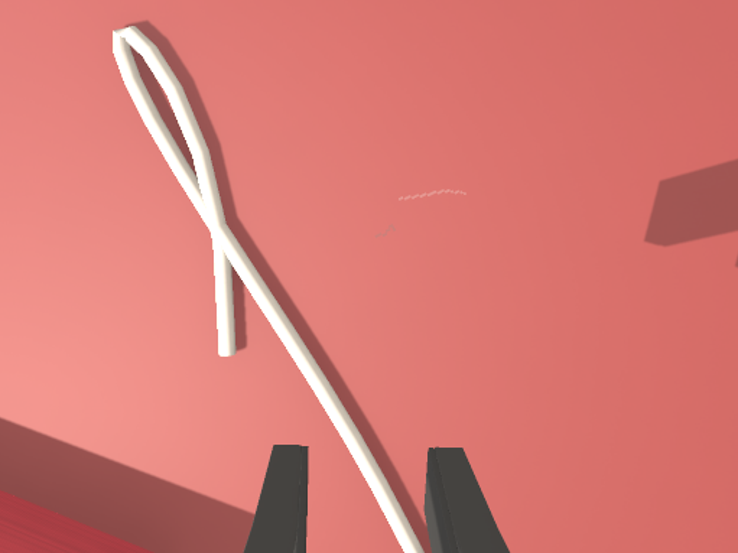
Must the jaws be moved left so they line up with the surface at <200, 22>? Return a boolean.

True

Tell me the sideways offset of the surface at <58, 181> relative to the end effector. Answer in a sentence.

The sideways correction needed to align the end effector with the surface at <58, 181> is 92 mm to the left.

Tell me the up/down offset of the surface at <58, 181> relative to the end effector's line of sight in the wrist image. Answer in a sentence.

The up/down offset of the surface at <58, 181> from the tool axis, in the gripper's frame, is 29 mm up.

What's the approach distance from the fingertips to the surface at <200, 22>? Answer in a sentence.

Ignoring sideways offset, the surface at <200, 22> is ahead of the fingertips along the gripper's axis by 109 mm.

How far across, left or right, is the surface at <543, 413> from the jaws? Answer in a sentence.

Laterally, the surface at <543, 413> lies away from the gripper tips by 52 mm to the right.

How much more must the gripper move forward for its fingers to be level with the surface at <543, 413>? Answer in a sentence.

Along the tool axis, the surface at <543, 413> sits beyond the tool tip by 62 mm.

